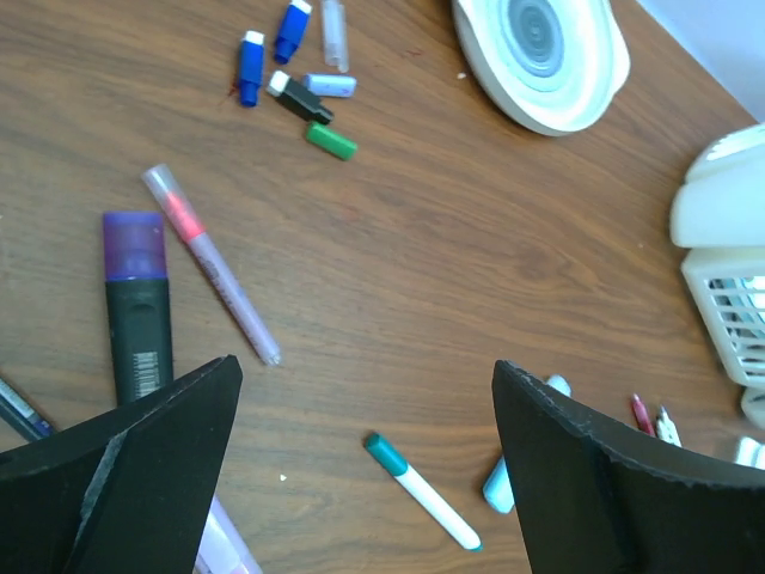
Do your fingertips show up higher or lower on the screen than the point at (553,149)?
Lower.

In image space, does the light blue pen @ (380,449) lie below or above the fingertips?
Below.

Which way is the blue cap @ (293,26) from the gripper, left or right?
Left.

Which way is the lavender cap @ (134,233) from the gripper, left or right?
Left.

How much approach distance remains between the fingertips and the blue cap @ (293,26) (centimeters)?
~21.5 centimeters.

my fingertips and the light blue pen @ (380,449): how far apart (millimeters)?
~160 millimeters.

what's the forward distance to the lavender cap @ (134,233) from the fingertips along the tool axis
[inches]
~3.3 inches.

